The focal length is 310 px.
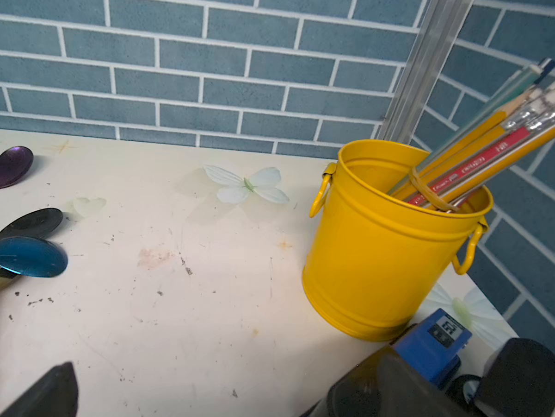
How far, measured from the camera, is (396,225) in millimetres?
217

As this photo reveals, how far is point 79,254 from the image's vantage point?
253 mm

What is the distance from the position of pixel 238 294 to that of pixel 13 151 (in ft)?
0.996

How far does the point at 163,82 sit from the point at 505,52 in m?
0.416

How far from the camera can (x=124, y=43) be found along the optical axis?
1.258ft

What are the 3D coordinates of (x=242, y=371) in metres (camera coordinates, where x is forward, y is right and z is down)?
(0.222, -0.027, 0.105)

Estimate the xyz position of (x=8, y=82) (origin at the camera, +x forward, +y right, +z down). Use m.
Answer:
(0.368, -0.383, -0.168)

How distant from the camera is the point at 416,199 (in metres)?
0.239

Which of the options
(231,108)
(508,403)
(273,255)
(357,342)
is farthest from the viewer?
(231,108)

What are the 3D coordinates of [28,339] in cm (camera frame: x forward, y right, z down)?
(19.0, -17.2, 8.6)

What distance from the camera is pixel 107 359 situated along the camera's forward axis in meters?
0.198

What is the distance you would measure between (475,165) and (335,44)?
1.009 feet

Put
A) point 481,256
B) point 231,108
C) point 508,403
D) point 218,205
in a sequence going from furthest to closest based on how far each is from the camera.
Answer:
point 231,108, point 481,256, point 218,205, point 508,403

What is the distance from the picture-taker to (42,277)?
0.226m

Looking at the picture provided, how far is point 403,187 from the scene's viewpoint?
249 millimetres

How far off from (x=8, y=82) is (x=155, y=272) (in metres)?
0.368

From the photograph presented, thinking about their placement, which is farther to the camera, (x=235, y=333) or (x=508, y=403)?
(x=235, y=333)

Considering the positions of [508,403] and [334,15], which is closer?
[508,403]

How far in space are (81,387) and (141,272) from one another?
0.094m

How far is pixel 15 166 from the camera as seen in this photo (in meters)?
0.298

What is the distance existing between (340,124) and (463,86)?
0.160 meters

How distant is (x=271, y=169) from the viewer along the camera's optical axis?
44.4 cm
